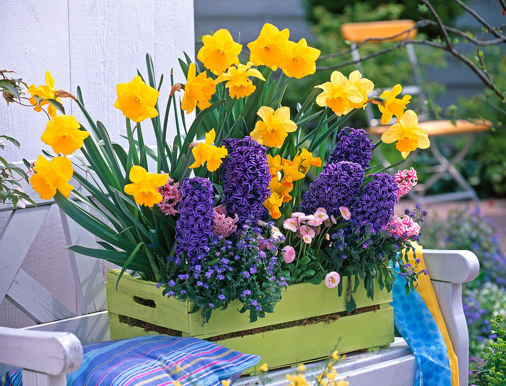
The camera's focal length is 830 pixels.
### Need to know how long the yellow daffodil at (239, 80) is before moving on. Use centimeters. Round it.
8 centimeters

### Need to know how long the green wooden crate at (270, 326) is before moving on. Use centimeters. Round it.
52 centimeters

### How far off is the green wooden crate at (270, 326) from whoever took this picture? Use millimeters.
1484 millimeters

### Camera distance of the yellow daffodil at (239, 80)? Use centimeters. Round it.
140 centimeters

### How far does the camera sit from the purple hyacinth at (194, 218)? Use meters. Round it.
1.36 meters

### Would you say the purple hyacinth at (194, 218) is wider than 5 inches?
no

